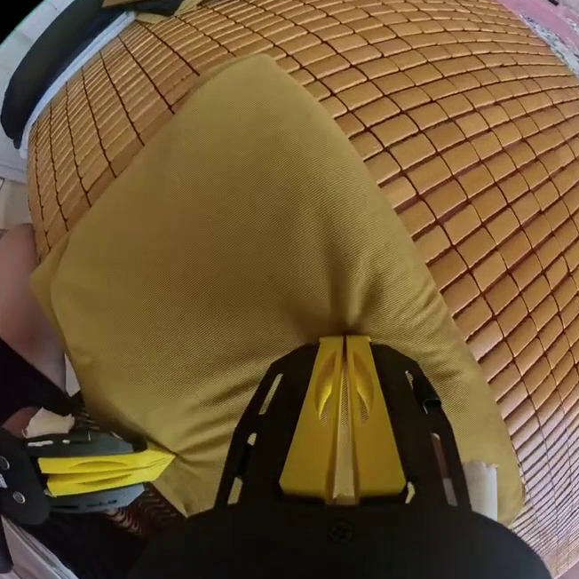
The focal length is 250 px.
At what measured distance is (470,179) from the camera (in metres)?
0.132

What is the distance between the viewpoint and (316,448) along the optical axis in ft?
0.198

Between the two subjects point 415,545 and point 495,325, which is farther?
point 495,325

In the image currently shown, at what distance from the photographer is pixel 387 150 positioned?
0.459 ft

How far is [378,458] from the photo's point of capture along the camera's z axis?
0.053 meters

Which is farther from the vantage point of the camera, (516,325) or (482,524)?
(516,325)

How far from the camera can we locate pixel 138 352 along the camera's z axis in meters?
0.150

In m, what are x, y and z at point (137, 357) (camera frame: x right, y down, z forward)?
(-0.104, 0.040, 0.150)

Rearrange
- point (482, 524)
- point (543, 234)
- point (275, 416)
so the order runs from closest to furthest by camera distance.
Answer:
point (482, 524), point (275, 416), point (543, 234)

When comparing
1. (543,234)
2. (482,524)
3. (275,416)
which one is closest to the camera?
(482,524)

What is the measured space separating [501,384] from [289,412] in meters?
0.157

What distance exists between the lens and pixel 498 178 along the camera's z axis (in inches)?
5.08

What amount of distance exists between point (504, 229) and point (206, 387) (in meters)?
0.223

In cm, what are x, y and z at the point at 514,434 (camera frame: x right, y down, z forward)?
(17.8, 11.2, 12.0)

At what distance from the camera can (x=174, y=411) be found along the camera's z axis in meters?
0.148

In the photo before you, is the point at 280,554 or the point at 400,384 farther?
the point at 400,384

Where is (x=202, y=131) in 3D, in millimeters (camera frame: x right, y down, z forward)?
(-58, -100, 142)

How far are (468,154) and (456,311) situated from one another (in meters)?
0.113

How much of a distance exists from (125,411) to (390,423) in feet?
0.619

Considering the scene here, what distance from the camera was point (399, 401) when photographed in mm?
70

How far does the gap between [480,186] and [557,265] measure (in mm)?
91

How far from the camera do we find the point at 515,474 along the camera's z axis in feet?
0.362

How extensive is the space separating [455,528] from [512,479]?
20.6 centimetres
